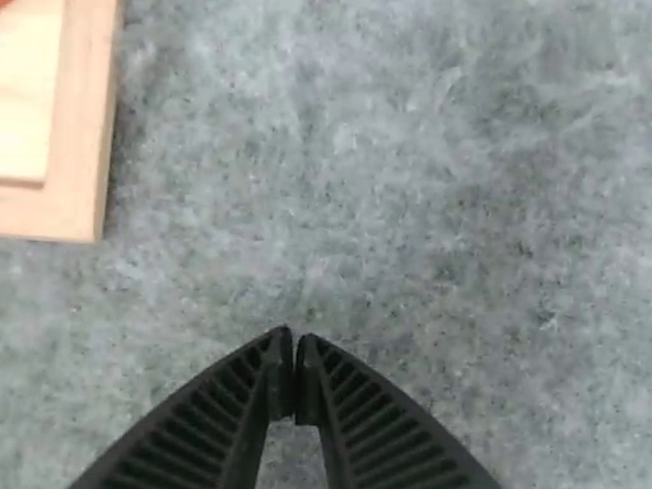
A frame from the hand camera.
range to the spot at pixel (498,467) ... 5.8 in
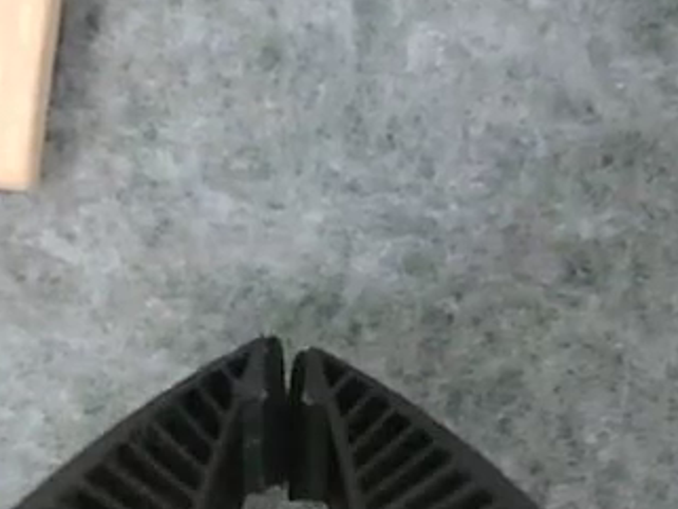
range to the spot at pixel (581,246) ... 5.8 in
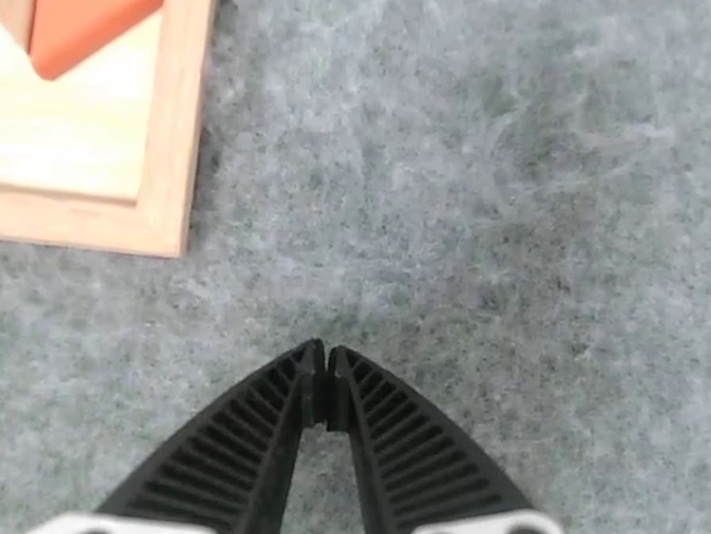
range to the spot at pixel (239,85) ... 5.4 in
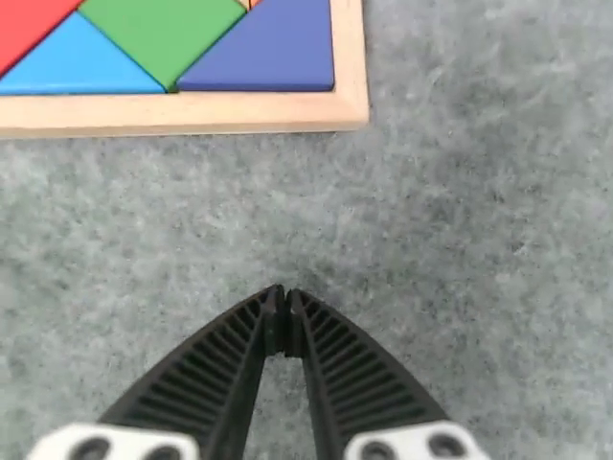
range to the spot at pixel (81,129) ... 5.2 in
